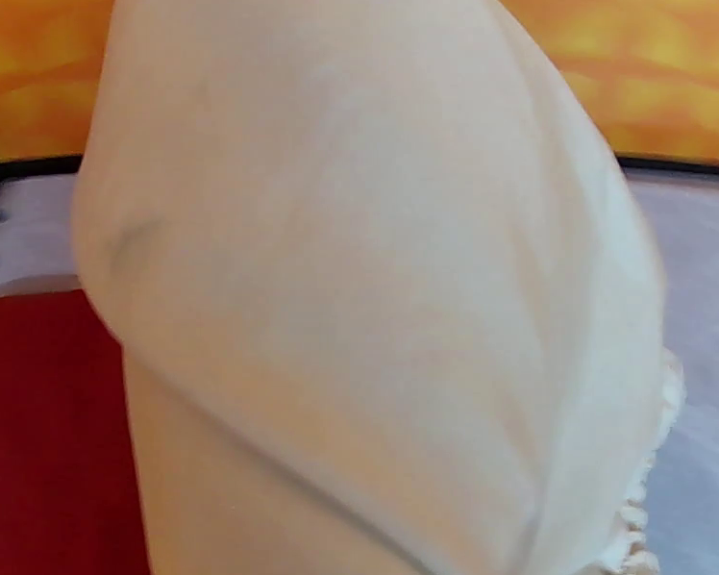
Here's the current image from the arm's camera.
The camera is separated from point (705,267) by 28.0 cm.
In the depth comparison of point (311,452) and point (669,520), the closer one is point (311,452).
Point (108,526) lies at roughly 21.7 cm from the camera.
The distance of point (708,16) from point (667,37) is about 2.2 cm.
The distance between the lens and point (533,35) is 24.7 cm.
The image puts point (667,37) at a depth of 23.7 cm.
Seen from the camera, point (708,16) lies at a depth of 22.2 cm.
